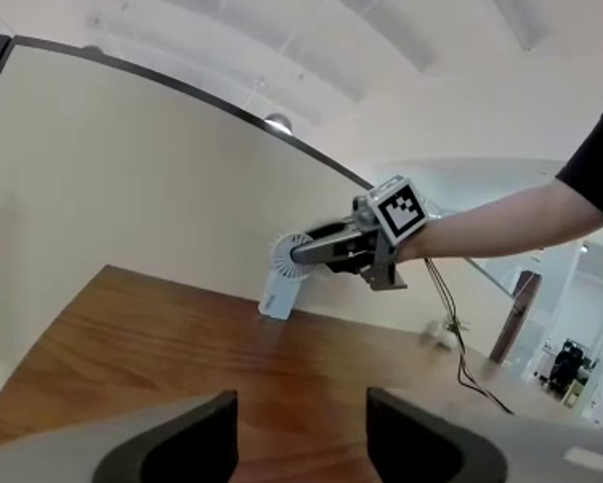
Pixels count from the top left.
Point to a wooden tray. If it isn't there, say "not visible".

not visible

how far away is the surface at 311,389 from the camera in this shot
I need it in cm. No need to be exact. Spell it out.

twenty-one centimetres

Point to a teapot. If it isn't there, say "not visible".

not visible

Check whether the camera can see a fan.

yes

